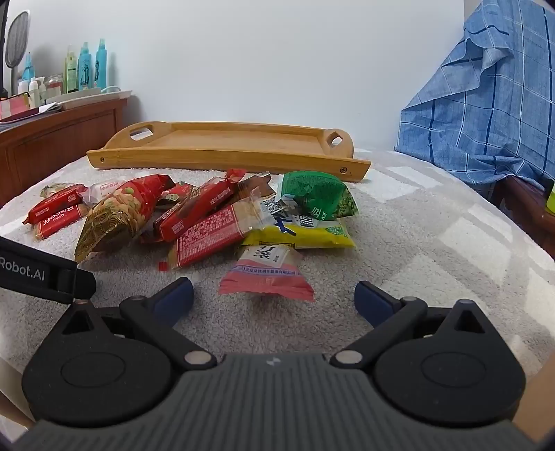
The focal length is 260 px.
Hey, which is nearer the camera, the green packet @ 322,196 or the wooden tray?
The green packet sits closer.

Tell me the width of the green packet @ 322,196 in the real world.
My estimate is 3.4 cm.

Please, the length of the green packet @ 322,196?
It measures roughly 6.3 cm.

